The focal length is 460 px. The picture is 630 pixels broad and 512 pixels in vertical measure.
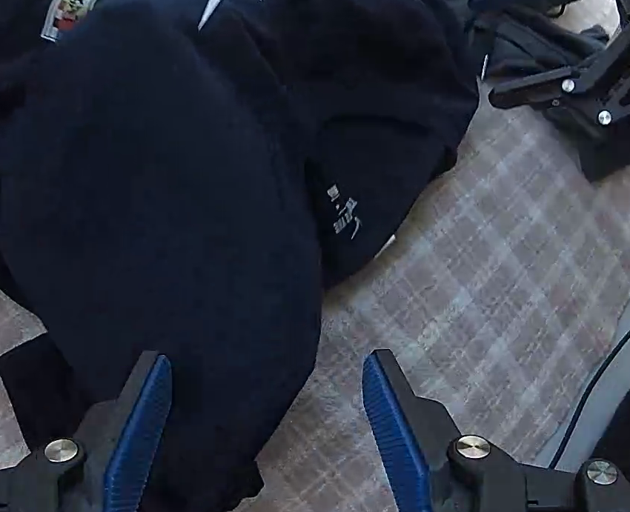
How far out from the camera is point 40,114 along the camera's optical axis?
15.5 cm

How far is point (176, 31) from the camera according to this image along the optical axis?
0.525 ft

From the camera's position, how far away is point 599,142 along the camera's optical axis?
28.8cm

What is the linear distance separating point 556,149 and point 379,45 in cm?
16.4

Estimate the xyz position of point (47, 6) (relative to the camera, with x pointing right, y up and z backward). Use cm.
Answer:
(-14.6, 13.9, -19.2)

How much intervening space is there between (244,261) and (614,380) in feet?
0.867

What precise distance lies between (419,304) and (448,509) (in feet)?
0.548

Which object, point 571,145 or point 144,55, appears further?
point 571,145

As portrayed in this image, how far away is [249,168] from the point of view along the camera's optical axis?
0.545 feet

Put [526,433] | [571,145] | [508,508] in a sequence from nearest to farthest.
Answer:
[508,508] → [526,433] → [571,145]

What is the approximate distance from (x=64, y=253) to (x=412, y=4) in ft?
0.744

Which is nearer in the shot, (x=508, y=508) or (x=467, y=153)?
(x=508, y=508)

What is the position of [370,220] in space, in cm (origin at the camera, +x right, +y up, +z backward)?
(2.7, 1.7, -22.1)

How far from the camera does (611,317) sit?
26.9 cm

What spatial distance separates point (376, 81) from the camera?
0.786ft

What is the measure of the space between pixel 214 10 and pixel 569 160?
0.271 metres

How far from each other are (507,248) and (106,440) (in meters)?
0.242

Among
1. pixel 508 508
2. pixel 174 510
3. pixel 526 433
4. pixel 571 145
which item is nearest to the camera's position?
pixel 508 508

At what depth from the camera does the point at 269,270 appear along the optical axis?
16.3 cm

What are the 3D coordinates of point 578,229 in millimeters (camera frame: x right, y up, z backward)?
(187, 17, -281)

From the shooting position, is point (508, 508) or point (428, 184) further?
point (428, 184)

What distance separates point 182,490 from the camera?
0.492 feet

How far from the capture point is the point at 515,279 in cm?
25.2
